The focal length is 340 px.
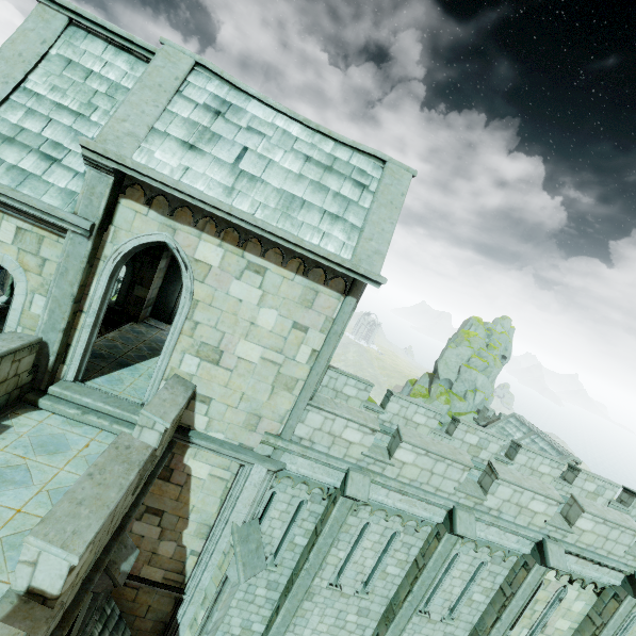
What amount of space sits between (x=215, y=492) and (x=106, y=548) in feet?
13.3

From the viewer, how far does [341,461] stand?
9.39 metres

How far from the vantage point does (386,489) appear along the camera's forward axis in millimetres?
9820

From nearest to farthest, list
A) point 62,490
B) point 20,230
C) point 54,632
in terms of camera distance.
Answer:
point 54,632
point 62,490
point 20,230

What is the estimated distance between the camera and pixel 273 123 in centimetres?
813

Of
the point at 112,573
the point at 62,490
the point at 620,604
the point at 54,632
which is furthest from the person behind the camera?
the point at 620,604

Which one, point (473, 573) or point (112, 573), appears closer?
point (112, 573)

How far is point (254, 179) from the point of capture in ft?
25.1

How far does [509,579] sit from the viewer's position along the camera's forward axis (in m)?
11.0

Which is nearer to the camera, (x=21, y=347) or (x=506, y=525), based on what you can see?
(x=21, y=347)

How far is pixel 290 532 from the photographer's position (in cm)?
1017

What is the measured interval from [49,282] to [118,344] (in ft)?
12.9

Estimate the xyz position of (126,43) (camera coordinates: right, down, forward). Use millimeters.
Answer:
(-4793, -6870, 8486)

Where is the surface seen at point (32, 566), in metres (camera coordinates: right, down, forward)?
(-3.28, 2.85, 3.93)

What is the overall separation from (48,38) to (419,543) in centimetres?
1687

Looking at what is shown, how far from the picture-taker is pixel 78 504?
176 inches

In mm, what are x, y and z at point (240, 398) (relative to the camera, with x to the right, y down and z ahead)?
(-2035, 2111, 8920)

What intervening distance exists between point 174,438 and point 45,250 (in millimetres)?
5358

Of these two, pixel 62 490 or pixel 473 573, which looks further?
pixel 473 573

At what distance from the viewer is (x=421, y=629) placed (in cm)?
1129

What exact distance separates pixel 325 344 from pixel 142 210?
17.5 feet

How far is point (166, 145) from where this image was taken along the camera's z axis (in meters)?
7.28

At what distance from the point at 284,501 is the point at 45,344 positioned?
7.40m
